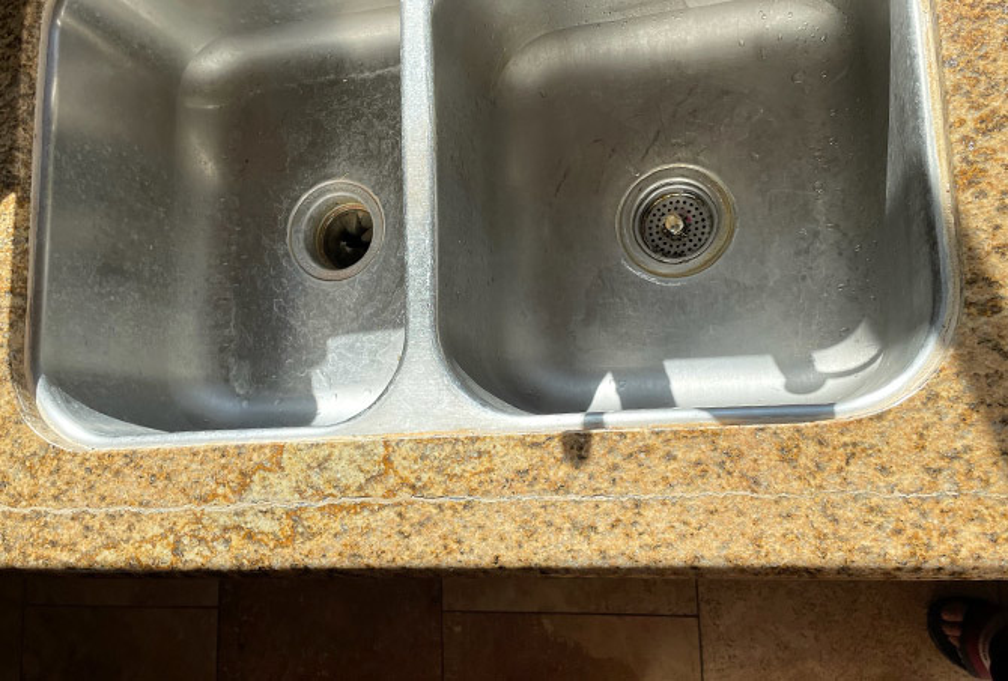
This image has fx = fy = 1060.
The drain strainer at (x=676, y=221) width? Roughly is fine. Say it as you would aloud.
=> one hundred eleven millimetres
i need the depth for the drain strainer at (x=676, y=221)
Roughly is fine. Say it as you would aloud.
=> one thousand sixty-five millimetres
